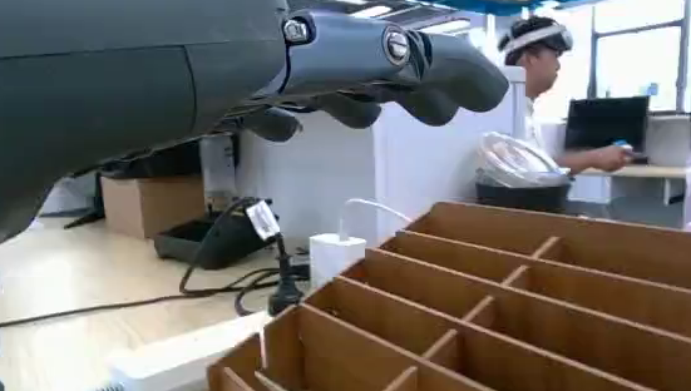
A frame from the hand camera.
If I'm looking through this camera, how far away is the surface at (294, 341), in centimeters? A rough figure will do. 29 cm
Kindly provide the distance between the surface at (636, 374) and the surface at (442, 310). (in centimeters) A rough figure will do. 10 cm
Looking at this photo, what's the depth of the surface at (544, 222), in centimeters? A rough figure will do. 27 cm
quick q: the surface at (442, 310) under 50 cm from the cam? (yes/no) Yes
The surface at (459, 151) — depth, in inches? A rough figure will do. 21 in
